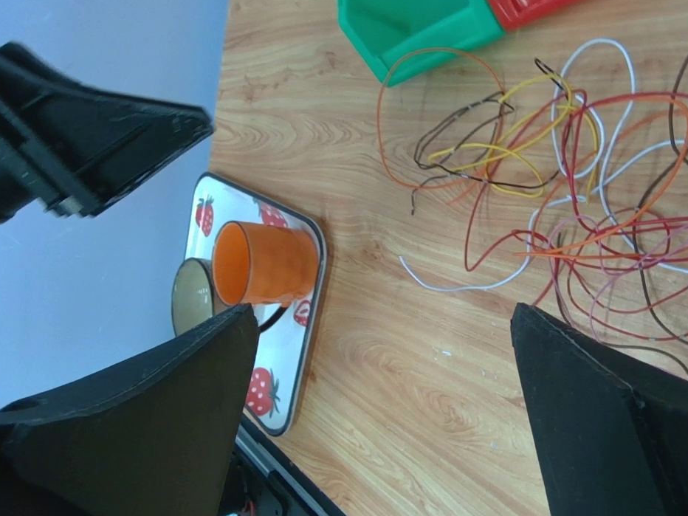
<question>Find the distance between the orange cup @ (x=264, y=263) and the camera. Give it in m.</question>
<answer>0.474 metres.</answer>
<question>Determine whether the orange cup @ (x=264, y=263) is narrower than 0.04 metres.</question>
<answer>No.</answer>
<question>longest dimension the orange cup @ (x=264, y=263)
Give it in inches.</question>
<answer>4.6 inches.</answer>
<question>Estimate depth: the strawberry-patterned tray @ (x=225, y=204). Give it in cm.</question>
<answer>68.8 centimetres.</answer>
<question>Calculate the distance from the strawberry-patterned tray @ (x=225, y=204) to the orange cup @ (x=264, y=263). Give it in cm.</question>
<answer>25.5 centimetres.</answer>
